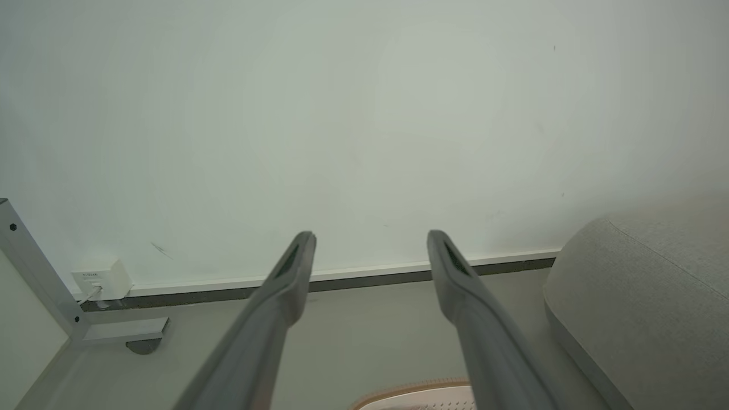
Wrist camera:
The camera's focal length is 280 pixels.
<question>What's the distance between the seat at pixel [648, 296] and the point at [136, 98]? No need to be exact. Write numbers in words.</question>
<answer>Ninety-one centimetres</answer>
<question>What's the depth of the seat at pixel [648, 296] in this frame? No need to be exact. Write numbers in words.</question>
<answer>Forty centimetres</answer>
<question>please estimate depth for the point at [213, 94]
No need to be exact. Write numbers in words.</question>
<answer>Fifty-one centimetres</answer>
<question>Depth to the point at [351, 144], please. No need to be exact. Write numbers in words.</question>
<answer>Fifty-nine centimetres</answer>
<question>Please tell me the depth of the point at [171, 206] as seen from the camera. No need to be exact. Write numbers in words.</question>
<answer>Sixty centimetres</answer>
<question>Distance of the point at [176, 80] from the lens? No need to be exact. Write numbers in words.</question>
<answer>Forty-nine centimetres</answer>
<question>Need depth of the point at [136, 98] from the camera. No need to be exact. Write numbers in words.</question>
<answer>Forty-nine centimetres</answer>
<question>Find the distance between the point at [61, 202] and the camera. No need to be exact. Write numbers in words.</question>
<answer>Fifty-six centimetres</answer>
